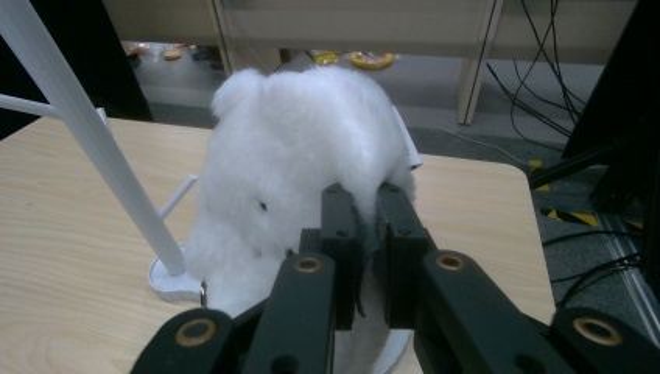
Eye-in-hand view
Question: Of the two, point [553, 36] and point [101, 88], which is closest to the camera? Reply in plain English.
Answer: Between point [553, 36] and point [101, 88], the one closer to the camera is point [553, 36].

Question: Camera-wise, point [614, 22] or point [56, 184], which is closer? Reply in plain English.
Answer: Depth-wise, of point [614, 22] and point [56, 184], the nearer is point [56, 184].

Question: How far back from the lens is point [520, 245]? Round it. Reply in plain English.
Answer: The distance between the lens and point [520, 245] is 14 in.

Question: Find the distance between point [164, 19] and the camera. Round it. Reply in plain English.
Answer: The depth of point [164, 19] is 64 in.

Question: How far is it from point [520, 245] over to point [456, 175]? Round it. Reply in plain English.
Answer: The distance separating point [520, 245] and point [456, 175] is roughly 5 in.

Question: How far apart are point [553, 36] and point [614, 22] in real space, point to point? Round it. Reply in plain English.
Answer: The distance separating point [553, 36] and point [614, 22] is roughly 7 in.

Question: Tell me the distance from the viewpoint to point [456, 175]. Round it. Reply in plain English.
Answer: Point [456, 175] is at a depth of 17 in.

